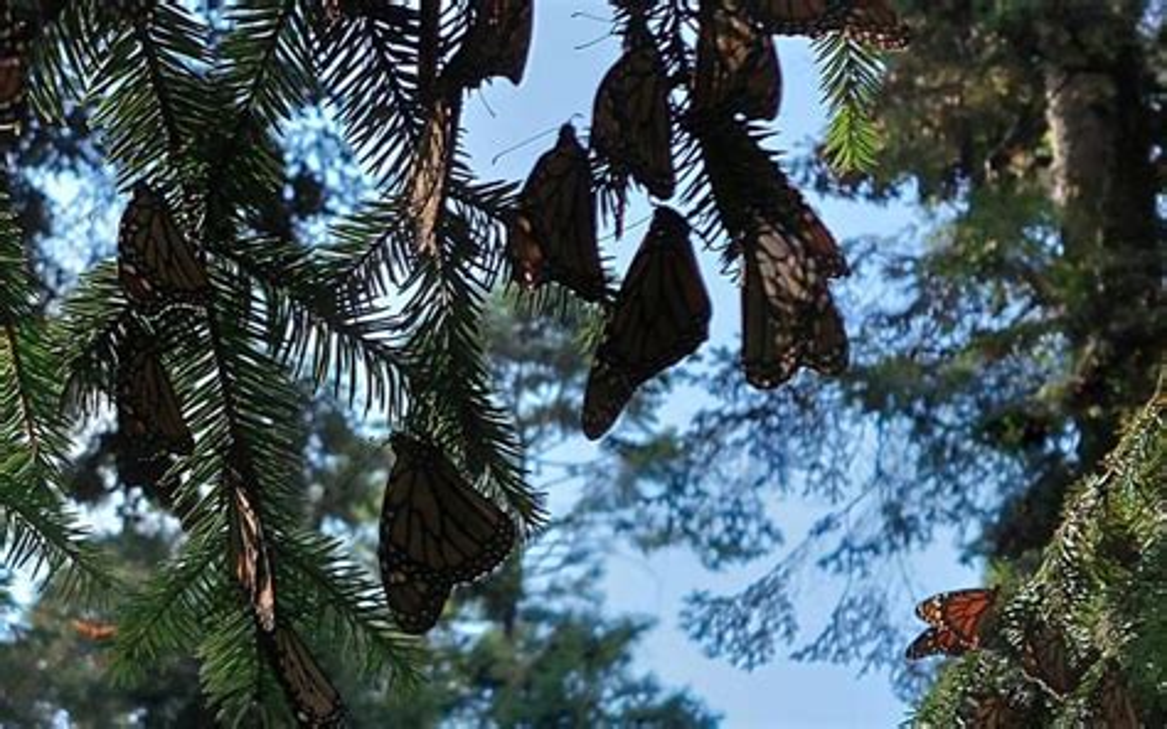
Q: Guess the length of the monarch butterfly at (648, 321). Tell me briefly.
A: Looks like 5.8 centimeters.
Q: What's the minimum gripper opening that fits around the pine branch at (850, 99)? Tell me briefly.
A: Approximately 1.6 centimeters.
